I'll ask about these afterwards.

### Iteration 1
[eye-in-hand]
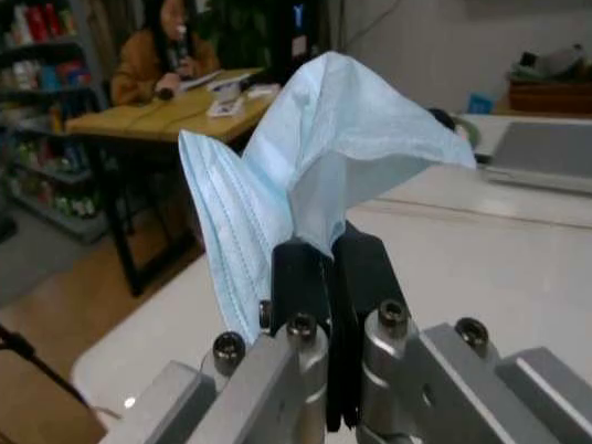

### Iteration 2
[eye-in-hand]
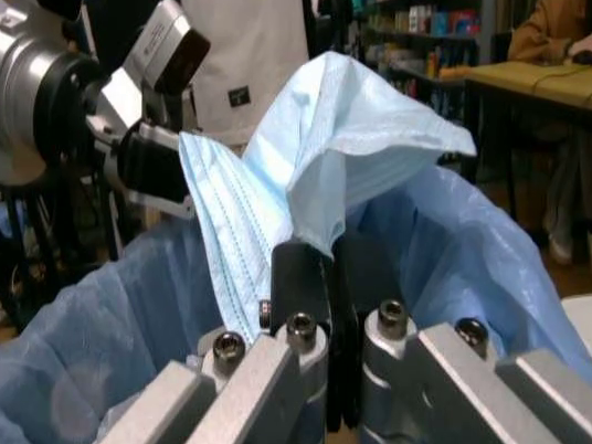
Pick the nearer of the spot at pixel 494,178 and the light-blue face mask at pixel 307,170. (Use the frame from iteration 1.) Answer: the light-blue face mask at pixel 307,170
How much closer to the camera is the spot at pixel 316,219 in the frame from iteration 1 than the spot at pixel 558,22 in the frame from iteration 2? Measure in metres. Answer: 1.45 m
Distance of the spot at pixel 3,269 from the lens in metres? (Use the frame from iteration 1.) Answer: 2.39 m
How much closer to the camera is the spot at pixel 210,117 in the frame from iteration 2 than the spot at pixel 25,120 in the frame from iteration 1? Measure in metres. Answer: 1.88 m
